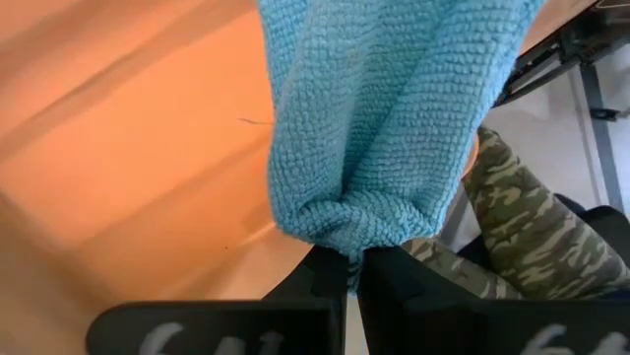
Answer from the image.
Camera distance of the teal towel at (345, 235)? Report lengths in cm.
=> Approx. 8.4cm.
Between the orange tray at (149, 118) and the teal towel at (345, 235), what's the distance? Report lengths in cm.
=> Approx. 15.9cm.
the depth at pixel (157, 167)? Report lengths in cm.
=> Approx. 19.9cm.
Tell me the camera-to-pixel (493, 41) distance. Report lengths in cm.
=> Approx. 7.8cm.
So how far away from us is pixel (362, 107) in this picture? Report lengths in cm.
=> Approx. 9.3cm.
